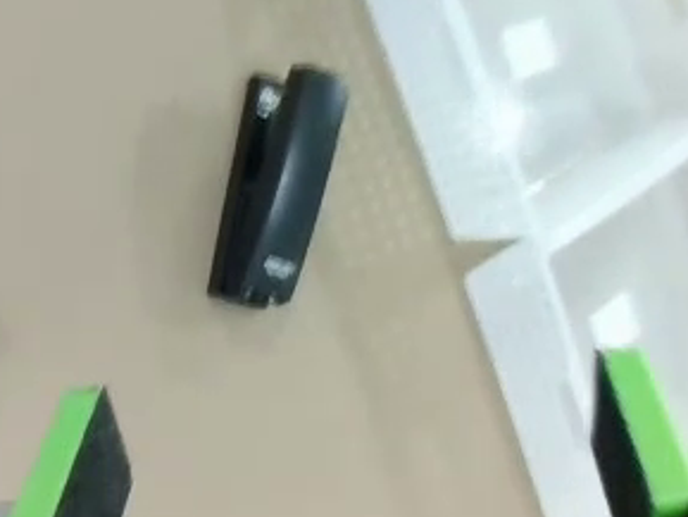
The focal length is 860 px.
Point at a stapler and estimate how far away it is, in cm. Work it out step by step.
Pixel: (277, 187)
Edges: (254, 305), (302, 64)
Size in the image = √((302 − 254)² + (305 − 64)²) = 246 px
True size ≈ 11.7 cm
Distance = focal length × true size ÷ size in the image = 860 × 11.7 ÷ 246 = 40.9 cm
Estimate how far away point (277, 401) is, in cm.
42.7
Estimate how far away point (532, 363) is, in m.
0.480
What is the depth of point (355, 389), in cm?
45.4
